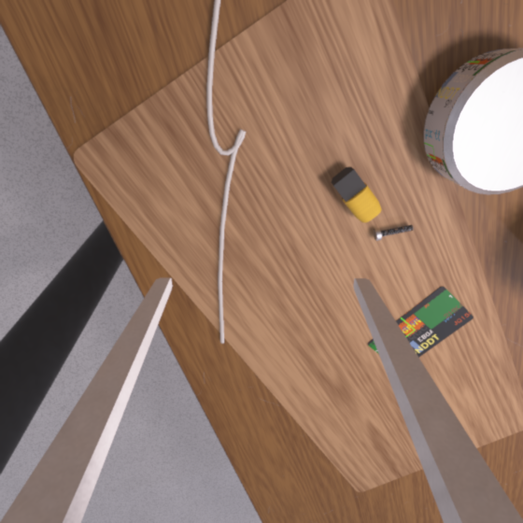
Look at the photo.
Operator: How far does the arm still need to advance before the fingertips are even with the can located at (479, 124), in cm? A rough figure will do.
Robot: Approx. 13 centimeters.
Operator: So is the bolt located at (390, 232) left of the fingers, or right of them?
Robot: The answer is right.
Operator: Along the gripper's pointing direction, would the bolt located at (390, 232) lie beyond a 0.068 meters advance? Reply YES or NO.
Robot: YES
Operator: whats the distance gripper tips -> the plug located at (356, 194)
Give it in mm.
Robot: 155 millimeters away.
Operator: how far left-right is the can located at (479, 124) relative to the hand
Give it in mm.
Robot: From here, 129 millimeters right.
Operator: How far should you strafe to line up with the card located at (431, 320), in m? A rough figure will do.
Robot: Around 0.16 meters right.
